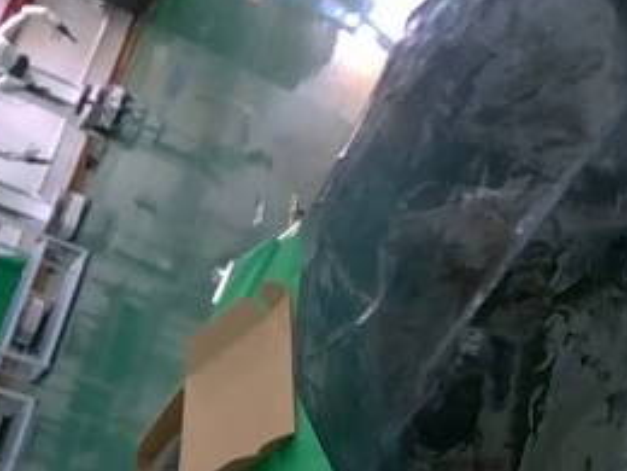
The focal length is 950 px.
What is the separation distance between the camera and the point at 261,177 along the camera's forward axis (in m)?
3.923

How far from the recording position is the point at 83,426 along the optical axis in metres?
5.036

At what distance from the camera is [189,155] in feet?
16.957

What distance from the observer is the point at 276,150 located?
12.758 feet

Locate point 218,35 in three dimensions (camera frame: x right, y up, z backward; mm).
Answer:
(-573, 1208, -5647)

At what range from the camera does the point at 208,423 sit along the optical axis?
1223mm

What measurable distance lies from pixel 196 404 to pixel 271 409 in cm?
16.7

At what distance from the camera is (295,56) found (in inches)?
161.16

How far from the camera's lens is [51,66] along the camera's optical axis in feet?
25.400

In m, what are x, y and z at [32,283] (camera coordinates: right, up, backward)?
(-1.950, -0.325, -6.709)

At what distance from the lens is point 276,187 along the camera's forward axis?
12.243ft

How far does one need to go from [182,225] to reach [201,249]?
1.576ft

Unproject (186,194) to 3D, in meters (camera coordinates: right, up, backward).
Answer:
(-0.649, 0.217, -4.913)

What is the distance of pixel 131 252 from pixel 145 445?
421.7cm

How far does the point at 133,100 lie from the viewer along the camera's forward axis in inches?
288.16
